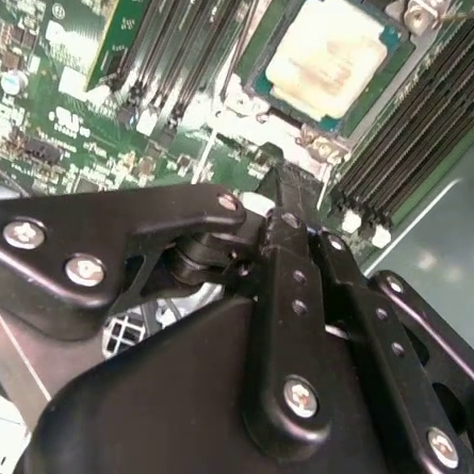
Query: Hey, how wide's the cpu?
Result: 4.3 cm wide.
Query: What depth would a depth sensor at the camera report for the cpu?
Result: That's 18.2 cm.
